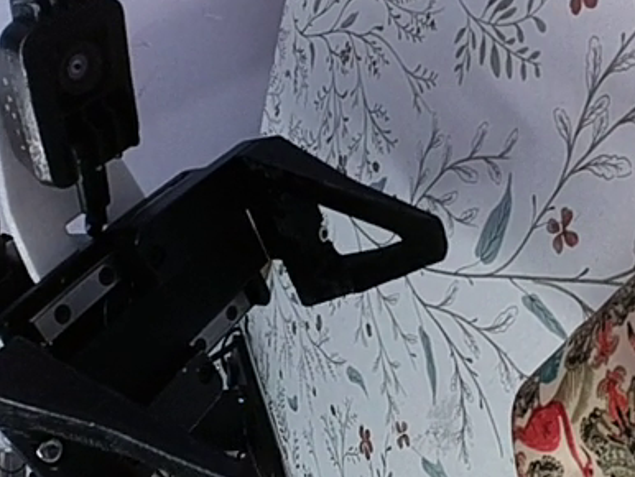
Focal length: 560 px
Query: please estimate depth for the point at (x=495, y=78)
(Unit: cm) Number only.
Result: 19.9
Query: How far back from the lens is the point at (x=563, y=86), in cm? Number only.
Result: 16.5
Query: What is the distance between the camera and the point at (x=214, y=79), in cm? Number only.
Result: 58.8
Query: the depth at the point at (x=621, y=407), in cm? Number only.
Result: 8.9
